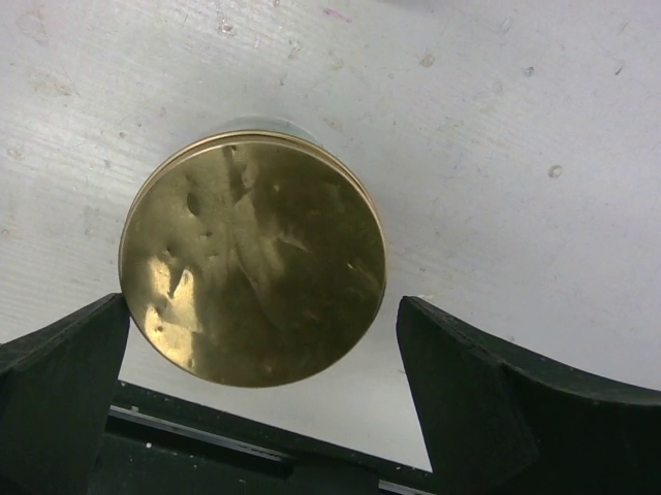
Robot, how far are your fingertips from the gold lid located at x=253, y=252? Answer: Approx. 1 inch
